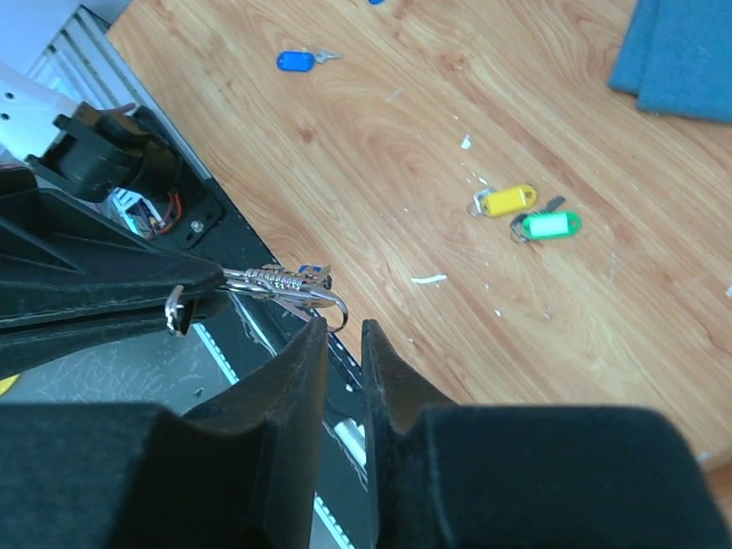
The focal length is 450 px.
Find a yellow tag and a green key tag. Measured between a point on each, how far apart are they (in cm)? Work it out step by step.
Yellow tag: pixel (517, 199), depth ≈ 40.8 cm
Green key tag: pixel (557, 223), depth ≈ 39.3 cm
Offset in the image plane ≈ 3.9 cm
Depth offset = 40.8 - 39.3 = 1.5 cm
Distance = sqrt(offset in the image plane^2 + depth offset^2) = sqrt(3.9^2 + 1.5^2) = 4.2 cm
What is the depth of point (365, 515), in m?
0.433
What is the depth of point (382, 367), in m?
0.099
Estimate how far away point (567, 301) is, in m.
0.392
